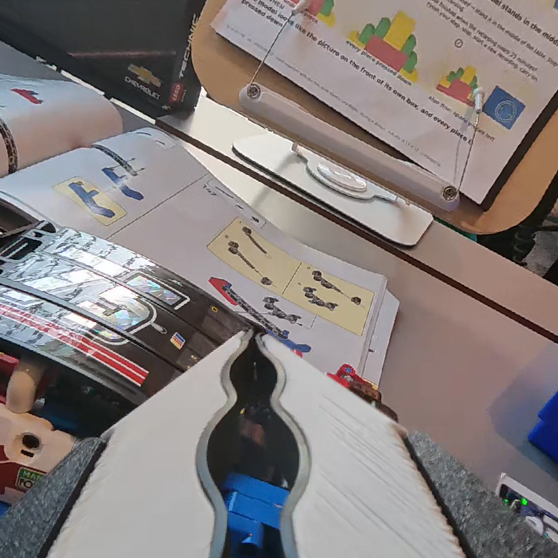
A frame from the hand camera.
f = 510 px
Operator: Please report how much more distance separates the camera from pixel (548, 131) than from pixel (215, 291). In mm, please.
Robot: ~156 millimetres
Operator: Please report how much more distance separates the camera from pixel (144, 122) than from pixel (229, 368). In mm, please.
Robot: ~435 millimetres
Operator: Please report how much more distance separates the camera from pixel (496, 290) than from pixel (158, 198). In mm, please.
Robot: ~176 millimetres
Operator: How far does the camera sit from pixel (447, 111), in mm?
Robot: ~494 millimetres
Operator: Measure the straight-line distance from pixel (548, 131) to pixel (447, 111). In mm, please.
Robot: ~89 millimetres
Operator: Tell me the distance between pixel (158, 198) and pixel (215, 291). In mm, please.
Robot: ~83 millimetres
